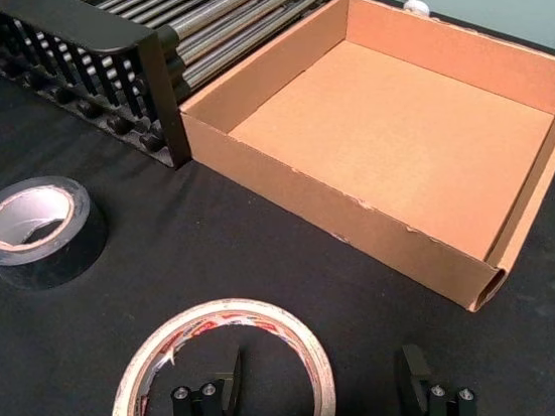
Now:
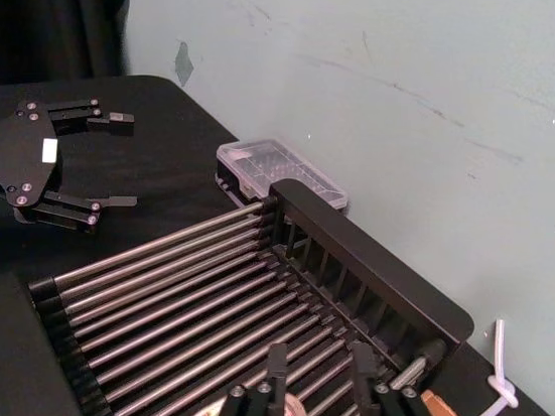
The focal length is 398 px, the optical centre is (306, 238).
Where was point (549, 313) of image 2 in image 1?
out of view
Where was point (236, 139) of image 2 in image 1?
out of view
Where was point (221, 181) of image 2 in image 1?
out of view
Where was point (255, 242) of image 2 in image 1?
out of view
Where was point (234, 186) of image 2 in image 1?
out of view
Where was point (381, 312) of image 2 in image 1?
out of view
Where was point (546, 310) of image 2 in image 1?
out of view
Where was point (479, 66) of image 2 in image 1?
out of view
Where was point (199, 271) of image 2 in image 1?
out of view
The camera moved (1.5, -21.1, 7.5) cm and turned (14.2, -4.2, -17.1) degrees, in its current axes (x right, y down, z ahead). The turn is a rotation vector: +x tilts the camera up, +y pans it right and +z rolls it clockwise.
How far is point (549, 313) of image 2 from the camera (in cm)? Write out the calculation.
Match in image 1: out of view, so can't triangulate
Estimated depth ≈ 31.6 cm
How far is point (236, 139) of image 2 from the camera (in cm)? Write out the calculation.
Match in image 1: out of view, so can't triangulate
Estimated depth ≈ 61.2 cm
